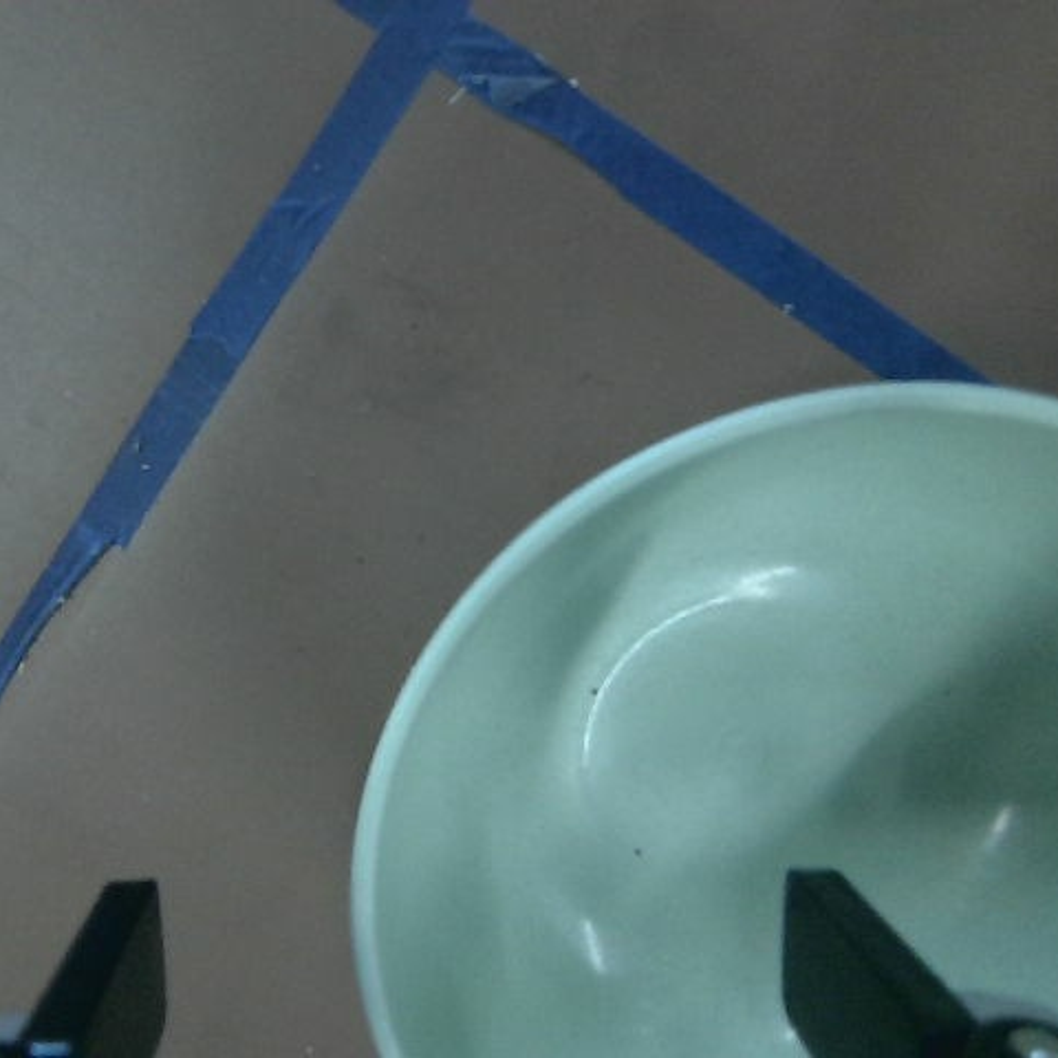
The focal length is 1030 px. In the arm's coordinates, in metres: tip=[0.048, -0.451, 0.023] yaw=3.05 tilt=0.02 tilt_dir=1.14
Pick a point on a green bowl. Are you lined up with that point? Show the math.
Green bowl: at (794, 640)
Spot straight below the gripper: (463, 881)
Gap right in the image ≈ 0.060 m
Gap up in the image ≈ 0.034 m
Image right, in the arm's axes = (cos(yaw), sin(yaw)) = (cos(3.05), sin(3.05)) = (-0.996, 0.091)
Image up, in the arm's axes = (-sin(yaw), cos(yaw)) = (-0.091, -0.996)
Move = gap right × image right + gap up × image up = 0.060 × (-0.996, 0.091) + 0.034 × (-0.091, -0.996) = (-0.063, -0.028) m
New position = tip + move = (0.048, -0.451) + (-0.063, -0.028) = (-0.015, -0.479) m
Distance to move = √((-0.063)² + (-0.028)²) = 0.069 m
Lined up (within 0.02 m)? 0.069 ≥ 0.02, so no
